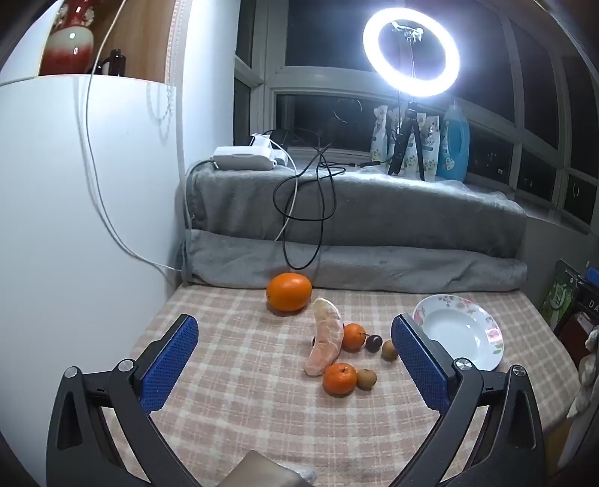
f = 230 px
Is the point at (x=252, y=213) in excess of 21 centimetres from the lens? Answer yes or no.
Yes.
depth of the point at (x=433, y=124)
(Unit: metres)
Close to 0.640 metres.
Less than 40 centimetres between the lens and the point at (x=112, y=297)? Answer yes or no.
Yes.
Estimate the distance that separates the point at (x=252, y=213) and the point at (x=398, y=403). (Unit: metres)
Around 0.406 metres.
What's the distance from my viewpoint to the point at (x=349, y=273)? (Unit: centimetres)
Roughly 42.0 centimetres from the viewpoint.
